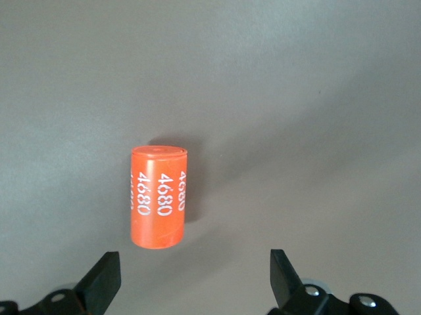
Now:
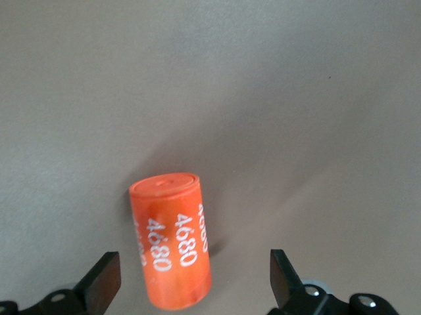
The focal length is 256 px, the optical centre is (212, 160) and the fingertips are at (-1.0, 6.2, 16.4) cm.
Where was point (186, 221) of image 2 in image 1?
[168, 180]
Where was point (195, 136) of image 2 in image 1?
[194, 120]
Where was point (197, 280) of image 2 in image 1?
[169, 230]
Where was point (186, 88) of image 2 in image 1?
[193, 80]
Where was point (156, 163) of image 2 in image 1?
[160, 135]
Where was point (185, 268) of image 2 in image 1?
[160, 217]
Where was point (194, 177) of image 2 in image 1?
[183, 150]
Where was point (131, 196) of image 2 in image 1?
[132, 154]
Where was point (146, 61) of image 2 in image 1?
[166, 54]
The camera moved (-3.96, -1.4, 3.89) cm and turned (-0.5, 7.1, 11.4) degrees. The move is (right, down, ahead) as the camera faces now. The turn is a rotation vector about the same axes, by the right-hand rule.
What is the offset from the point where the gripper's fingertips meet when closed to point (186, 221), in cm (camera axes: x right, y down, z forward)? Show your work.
In image 1: (168, 180)
Lens distortion: small
With the camera's turn undone = (168, 180) rotated by (0.5, -7.1, -11.4) degrees = (140, 190)
Disparity in x = 140 − 186 = -46 px
Pixels from centre = 140 − 212 = -72 px
Depth = (focal length × move right − pixels from centre × move ahead) ÷ disparity = (256 × (-3.96) − (-72) × 3.89) ÷ (-46) = (-1013.76 − (-280.08)) ÷ (-46) = -733.68 ÷ (-46) = 15.9 cm
Right of the camera = (x − centre x) × depth ÷ focal length = (186 − 212) × 15.9 ÷ 256 = -1.6 cm
Down from the camera = (y − centre y) × depth ÷ focal length = (221 − 160) × 15.9 ÷ 256 = 3.8 cm
From the fingertips = (right, down, depth) − fingertips = (-1.6, 3.8, 15.9) − (-1.0, 6.2, 16.4) = (-0.6, -2.4, -0.5) cm
Would closing now pinch that exact spot? no
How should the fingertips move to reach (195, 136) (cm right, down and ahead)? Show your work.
In image 1: (194, 120)
Lens distortion: small
With the camera's turn undone = (194, 120) rotated by (0.5, -7.1, -11.4) degrees = (154, 125)
Disparity in x = 154 − 195 = -41 px
Pixels from centre = 154 − 212 = -58 px
Depth = (focal length × move right − pixels from centre × move ahead) ÷ disparity = (256 × (-3.96) − (-58) × 3.89) ÷ (-41) = (-1013.76 − (-225.62)) ÷ (-41) = -788.14 ÷ (-41) = 19.2 cm
Right of the camera = (x − centre x) × depth ÷ focal length = (195 − 212) × 19.2 ÷ 256 = -1.3 cm
Down from the camera = (y − centre y) × depth ÷ focal length = (136 − 160) × 19.2 ÷ 256 = -1.8 cm
From the fingertips = (right, down, depth) − fingertips = (-1.3, -1.8, 19.2) − (-1.0, 6.2, 16.4) = (-0.3, -8.0, 2.8) cm
Would closing now pinch that exact spot? no
